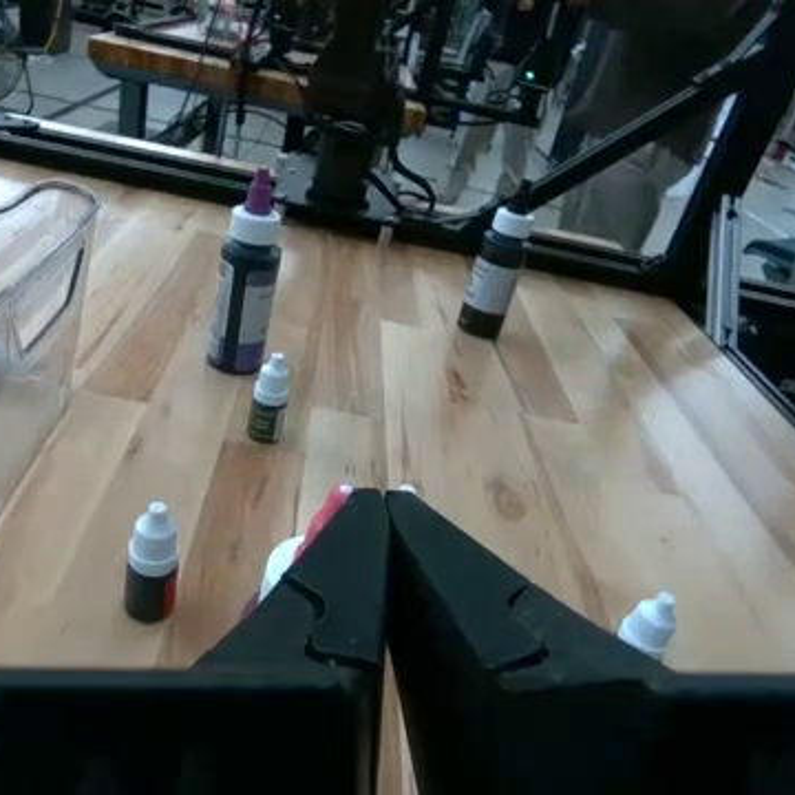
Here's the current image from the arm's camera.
### Approach-axis distance from fingertips to the white cap at (153, 550), please.
12 cm.

### State the up/down offset of the white cap at (153, 550) from the gripper's pointing line in the tool frame.
Down 8 cm.

### From the tips of the fingers, how far forward along the approach axis is the small bottle at (250, 255)?
30 cm.

### Is the target, the small bottle at (250, 255), left or right of where the fingers are?
Left.

### Camera view: the white cap at (153, 550) left or right of the gripper?
Left.

